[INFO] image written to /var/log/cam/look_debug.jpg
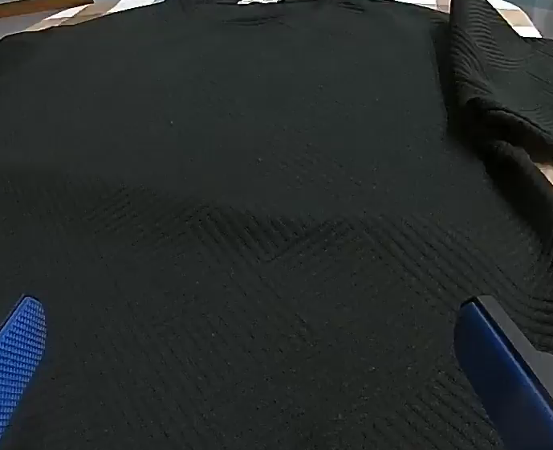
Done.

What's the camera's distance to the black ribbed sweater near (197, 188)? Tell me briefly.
Maybe 294 mm.
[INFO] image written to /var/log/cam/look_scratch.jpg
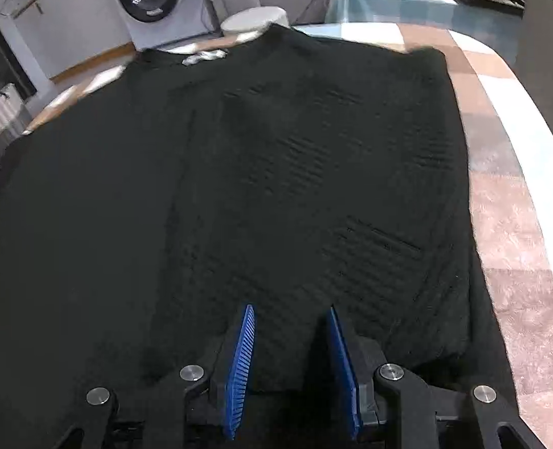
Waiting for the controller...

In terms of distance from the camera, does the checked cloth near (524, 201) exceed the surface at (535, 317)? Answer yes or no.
yes
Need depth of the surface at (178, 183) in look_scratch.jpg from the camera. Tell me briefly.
Roughly 193 mm.
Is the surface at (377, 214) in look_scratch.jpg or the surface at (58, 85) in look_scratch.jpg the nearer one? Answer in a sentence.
I'd say the surface at (377, 214) in look_scratch.jpg.
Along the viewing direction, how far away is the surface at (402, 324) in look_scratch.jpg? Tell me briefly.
115 mm, roughly.
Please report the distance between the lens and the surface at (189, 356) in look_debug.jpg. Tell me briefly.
Approximately 207 mm.
